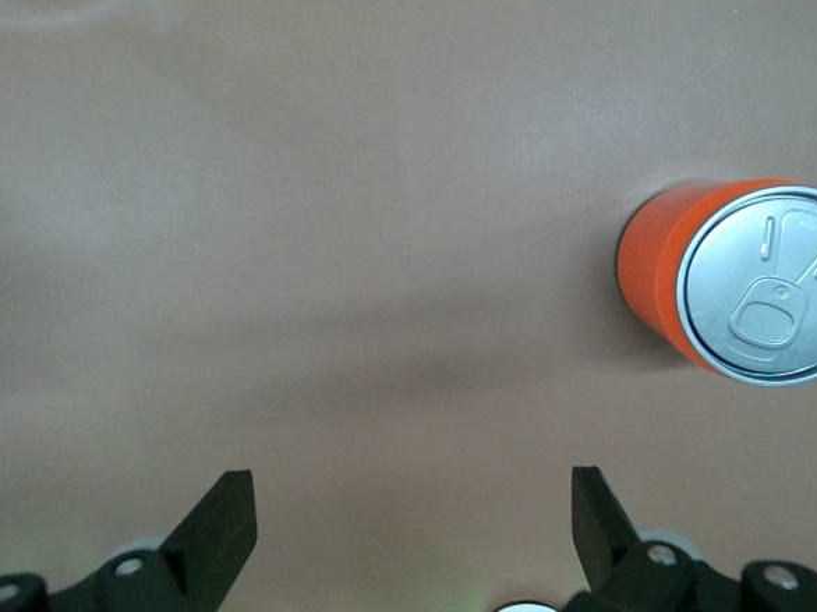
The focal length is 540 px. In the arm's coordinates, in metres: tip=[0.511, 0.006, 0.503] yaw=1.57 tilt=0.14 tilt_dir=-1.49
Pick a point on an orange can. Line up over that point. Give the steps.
Orange can: at (753, 285)
Spot straight below the gripper: (493, 276)
Offset right in the image ≈ 0.222 m
Offset up in the image ≈ 0.017 m
Image right, in the arm's axes = (cos(yaw), sin(yaw)) = (cos(1.57), sin(1.57)) = (0.001, 1.000)
Image up, in the arm's axes = (-sin(yaw), cos(yaw)) = (-1.000, 0.001)
Move = offset right × image right + offset up × image up = 0.222 × (0.001, 1.000) + 0.017 × (-1.000, 0.001) = (-0.017, 0.222) m
Goal = tip + move = (0.511, 0.006) + (-0.017, 0.222) = (0.494, 0.228) m
Distance to move = √((-0.017)² + 0.222²) = 0.223 m
Lined up to begin with (within 0.02 m)? 0.223 ≥ 0.02, so no
